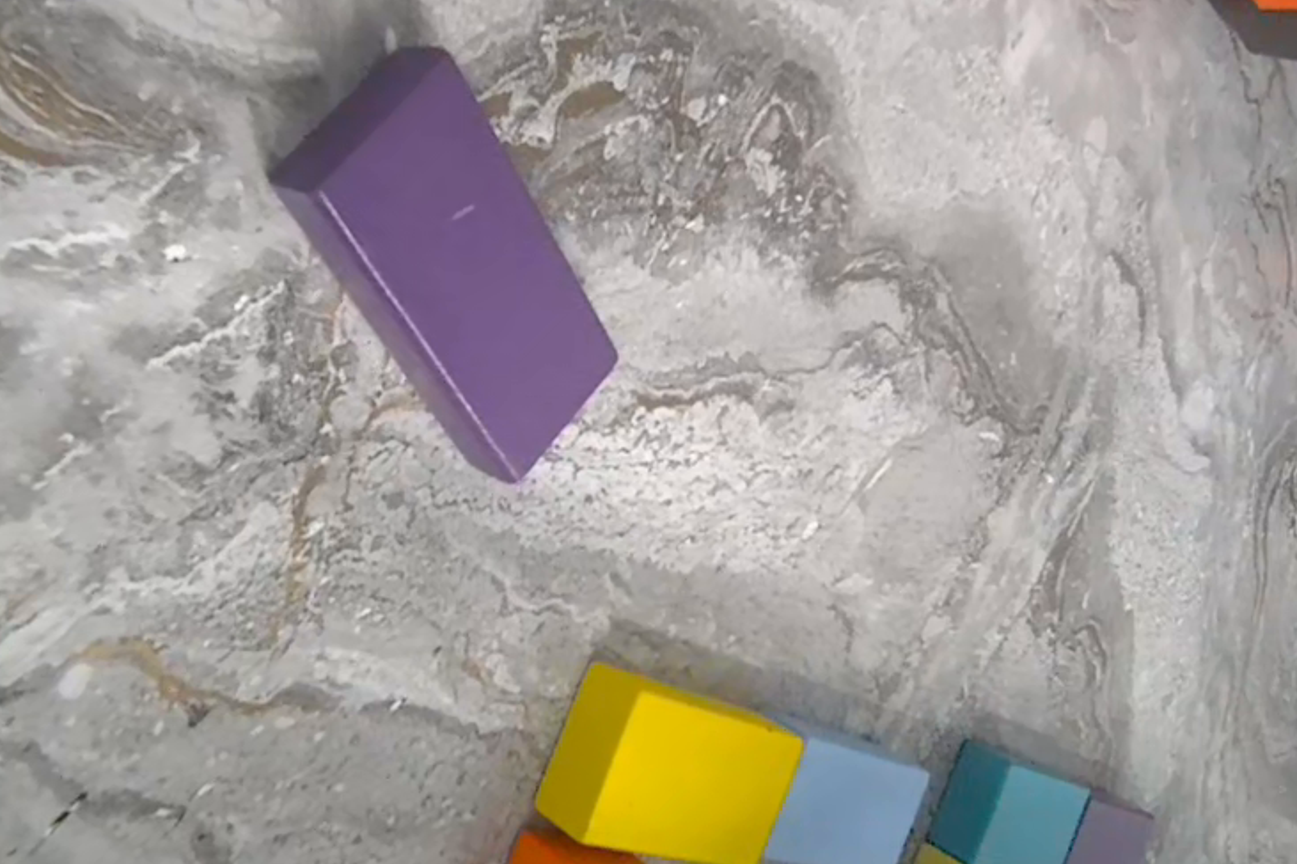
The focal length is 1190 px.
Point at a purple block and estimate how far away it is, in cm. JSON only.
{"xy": [407, 196], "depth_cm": 17.0}
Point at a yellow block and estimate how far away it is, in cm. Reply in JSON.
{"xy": [668, 781], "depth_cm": 23.6}
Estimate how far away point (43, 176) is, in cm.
15.3
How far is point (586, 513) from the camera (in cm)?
22.7
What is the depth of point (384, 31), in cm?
17.8
